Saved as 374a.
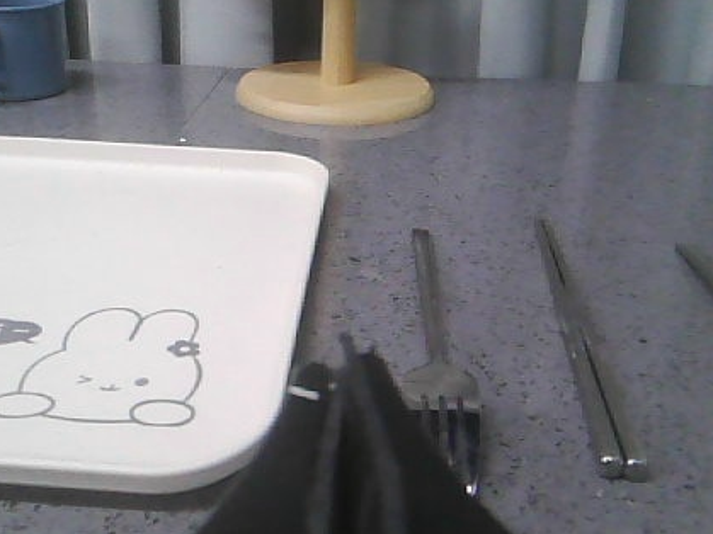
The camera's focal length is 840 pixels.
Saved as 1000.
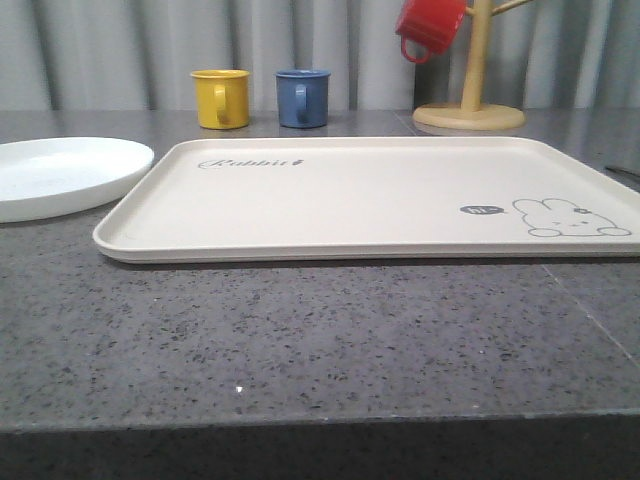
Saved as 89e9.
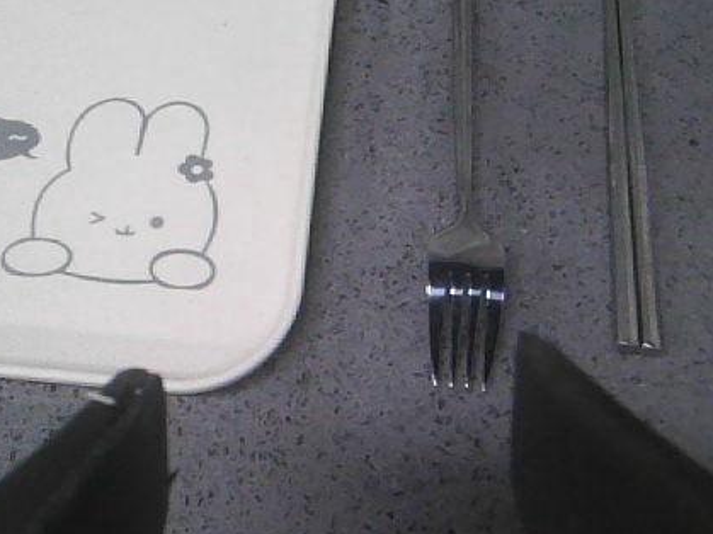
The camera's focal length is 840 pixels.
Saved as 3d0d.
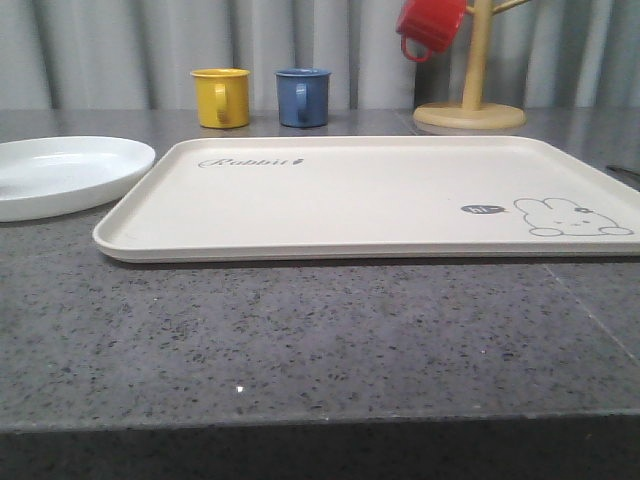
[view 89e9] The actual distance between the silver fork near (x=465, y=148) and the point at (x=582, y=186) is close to 42 millimetres.
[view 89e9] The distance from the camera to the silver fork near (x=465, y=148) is 288 millimetres.
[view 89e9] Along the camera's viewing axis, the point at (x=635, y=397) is 258 millimetres out.
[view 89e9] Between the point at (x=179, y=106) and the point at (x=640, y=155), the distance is 161 millimetres.
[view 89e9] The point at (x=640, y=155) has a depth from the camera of 289 millimetres.
